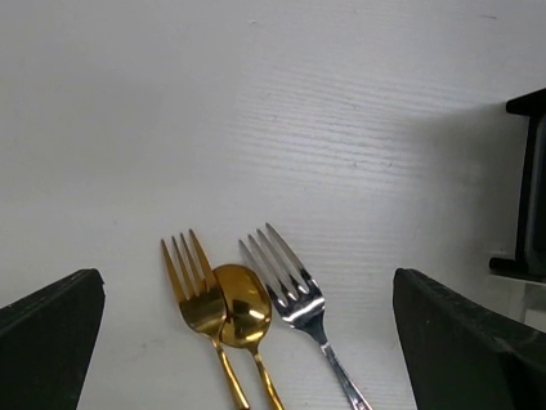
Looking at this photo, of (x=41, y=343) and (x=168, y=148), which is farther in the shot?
(x=168, y=148)

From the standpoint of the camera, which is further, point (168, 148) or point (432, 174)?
point (432, 174)

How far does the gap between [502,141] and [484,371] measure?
267mm

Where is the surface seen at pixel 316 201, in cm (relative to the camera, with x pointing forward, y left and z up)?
(29.7, -2.5, 0.2)

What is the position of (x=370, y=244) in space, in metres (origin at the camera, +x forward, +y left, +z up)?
(0.303, -0.058, -0.024)

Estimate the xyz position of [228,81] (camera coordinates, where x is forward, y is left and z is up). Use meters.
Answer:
(0.289, 0.025, 0.070)

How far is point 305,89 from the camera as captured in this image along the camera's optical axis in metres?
0.297

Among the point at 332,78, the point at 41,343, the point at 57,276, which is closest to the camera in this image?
the point at 41,343

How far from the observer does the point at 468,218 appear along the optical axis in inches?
12.39

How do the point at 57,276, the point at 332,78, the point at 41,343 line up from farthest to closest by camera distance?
the point at 332,78 → the point at 57,276 → the point at 41,343

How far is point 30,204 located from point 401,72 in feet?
0.743

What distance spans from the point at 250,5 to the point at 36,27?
0.118 m

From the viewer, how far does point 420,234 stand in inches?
12.16

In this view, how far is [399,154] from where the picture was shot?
30.7 cm

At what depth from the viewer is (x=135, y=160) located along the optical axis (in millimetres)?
279

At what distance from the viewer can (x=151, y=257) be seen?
10.99 inches

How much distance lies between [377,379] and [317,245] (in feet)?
0.296

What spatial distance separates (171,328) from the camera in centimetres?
28.0

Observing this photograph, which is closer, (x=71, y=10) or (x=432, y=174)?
(x=71, y=10)

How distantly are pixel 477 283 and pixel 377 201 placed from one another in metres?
0.083

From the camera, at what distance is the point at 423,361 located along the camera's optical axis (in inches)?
4.73

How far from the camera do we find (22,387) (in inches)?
3.88

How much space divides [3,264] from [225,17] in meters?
0.184
